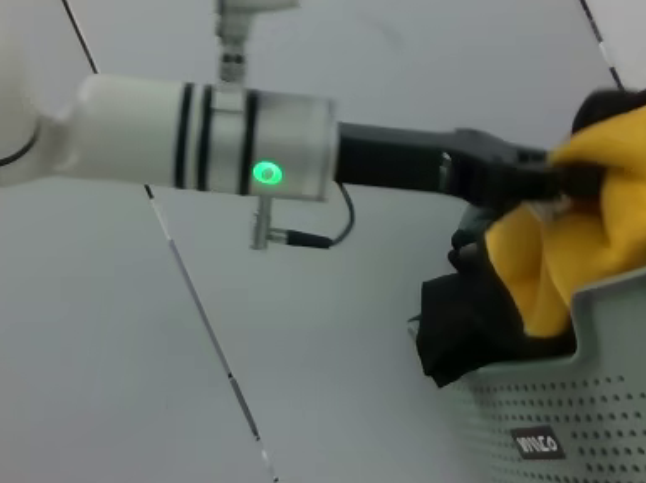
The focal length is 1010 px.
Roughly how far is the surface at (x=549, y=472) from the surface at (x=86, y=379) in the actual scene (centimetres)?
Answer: 35.3 cm
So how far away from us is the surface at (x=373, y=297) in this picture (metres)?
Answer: 0.816 m
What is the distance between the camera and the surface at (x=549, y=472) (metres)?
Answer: 0.632 m
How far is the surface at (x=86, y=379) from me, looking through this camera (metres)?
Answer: 0.773 m
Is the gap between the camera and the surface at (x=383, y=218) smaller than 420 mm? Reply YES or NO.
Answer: NO
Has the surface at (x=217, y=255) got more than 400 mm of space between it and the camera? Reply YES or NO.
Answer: YES
